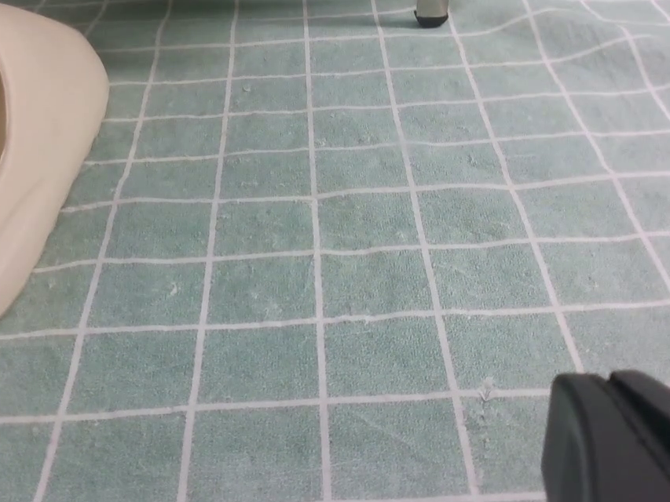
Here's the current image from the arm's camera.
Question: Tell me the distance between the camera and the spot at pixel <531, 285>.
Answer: Close to 30.4 cm.

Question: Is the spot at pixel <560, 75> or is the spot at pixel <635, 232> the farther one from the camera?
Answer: I think the spot at pixel <560, 75>.

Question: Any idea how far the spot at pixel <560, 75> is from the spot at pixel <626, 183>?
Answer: I'd say 10.5 cm.

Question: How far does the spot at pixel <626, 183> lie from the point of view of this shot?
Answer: It's 35.1 cm away.

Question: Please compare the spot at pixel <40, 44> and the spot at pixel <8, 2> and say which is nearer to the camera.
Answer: Should be the spot at pixel <40, 44>.

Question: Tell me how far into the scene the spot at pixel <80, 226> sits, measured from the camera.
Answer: 34.4 cm, roughly.

